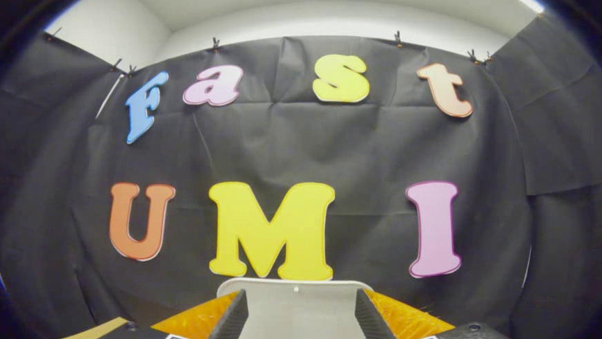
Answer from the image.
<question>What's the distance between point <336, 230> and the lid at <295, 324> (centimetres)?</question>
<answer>35 cm</answer>
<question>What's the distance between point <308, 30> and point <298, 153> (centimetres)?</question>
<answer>69 cm</answer>
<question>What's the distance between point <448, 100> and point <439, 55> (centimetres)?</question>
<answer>29 cm</answer>
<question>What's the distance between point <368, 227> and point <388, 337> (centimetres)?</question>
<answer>49 cm</answer>
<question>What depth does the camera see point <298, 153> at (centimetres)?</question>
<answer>62 cm</answer>
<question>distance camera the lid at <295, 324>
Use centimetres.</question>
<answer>21 cm</answer>
